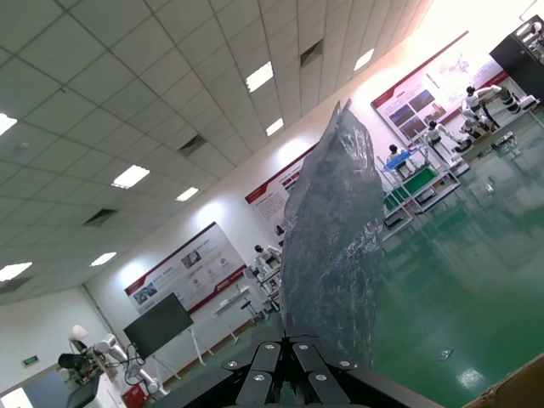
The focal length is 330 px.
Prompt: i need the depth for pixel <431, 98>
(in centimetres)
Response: 752.6

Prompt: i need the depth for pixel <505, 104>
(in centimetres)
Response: 409.5

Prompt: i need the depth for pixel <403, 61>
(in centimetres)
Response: 784.0

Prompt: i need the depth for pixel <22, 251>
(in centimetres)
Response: 565.4

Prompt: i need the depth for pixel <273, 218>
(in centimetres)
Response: 814.4

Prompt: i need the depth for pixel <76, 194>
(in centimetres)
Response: 523.1

